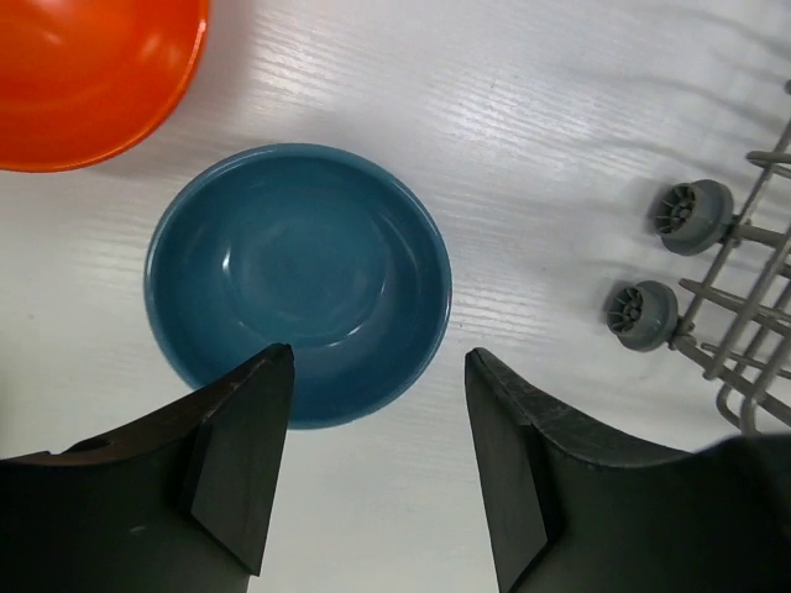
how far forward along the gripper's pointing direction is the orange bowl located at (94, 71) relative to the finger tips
about 3.9 in
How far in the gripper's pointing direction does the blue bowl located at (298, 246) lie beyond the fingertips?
about 3.0 in
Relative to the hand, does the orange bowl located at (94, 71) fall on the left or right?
left
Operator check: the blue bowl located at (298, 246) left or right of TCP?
left
